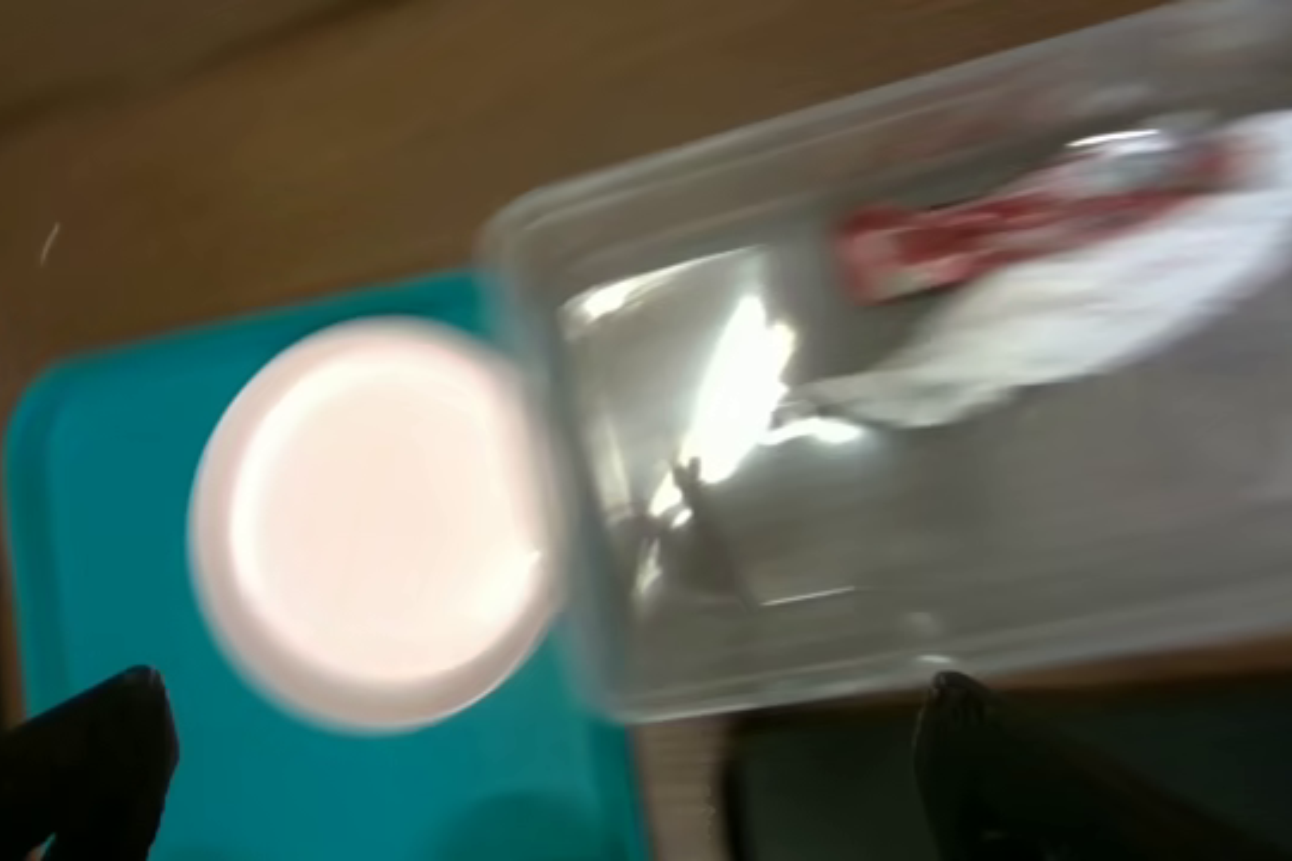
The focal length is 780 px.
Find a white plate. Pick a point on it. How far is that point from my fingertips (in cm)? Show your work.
Where the fingertips would meet: at (538, 713), depth ≈ 9.5 cm
White plate: at (369, 524), depth ≈ 36.0 cm
Ahead = object depth - fingertip depth = 36.0 - 9.5 = 26.5 cm
Right of the fingertips ≈ -7.9 cm
Down from the fingertips ≈ 1.0 cm
Distance = sqrt(ahead^2 + right^2 + down^2) = sqrt(26.5^2 + (-7.9)^2 + 1.0^2) = 27.7 cm
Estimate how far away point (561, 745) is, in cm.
35.1
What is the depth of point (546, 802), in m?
0.350
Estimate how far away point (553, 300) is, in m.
0.360
